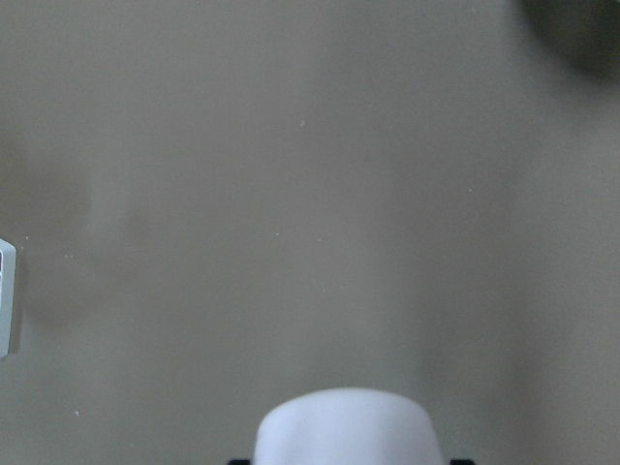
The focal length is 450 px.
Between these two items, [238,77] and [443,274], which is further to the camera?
[238,77]

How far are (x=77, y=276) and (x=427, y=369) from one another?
0.314 meters

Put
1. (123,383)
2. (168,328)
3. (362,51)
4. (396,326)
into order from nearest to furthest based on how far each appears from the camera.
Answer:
(362,51), (396,326), (168,328), (123,383)

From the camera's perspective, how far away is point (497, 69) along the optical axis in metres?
0.248

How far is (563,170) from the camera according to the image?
0.806ft

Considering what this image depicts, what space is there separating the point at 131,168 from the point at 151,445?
258 mm

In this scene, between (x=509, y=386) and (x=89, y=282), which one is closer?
(x=509, y=386)

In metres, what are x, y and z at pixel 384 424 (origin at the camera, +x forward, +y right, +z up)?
(0.184, 0.030, -0.080)

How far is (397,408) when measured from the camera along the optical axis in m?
0.193

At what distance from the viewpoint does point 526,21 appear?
0.238m

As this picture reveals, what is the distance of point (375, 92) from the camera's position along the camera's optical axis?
10.84 inches

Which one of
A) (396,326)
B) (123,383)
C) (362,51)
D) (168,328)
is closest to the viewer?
(362,51)

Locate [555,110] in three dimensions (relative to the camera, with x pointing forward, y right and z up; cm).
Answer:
(24.1, 13.2, 6.5)

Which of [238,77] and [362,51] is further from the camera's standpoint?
[238,77]

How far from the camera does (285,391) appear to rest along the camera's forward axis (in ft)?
1.143

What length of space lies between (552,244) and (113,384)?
38.8cm

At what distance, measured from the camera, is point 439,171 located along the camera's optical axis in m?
0.271

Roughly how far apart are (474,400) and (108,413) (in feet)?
1.110

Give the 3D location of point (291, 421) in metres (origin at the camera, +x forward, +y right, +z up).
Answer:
(0.193, -0.009, -0.082)

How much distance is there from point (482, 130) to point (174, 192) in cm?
22.6

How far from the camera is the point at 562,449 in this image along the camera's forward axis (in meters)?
0.277

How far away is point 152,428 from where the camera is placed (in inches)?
16.26

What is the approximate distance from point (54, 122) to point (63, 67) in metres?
0.047
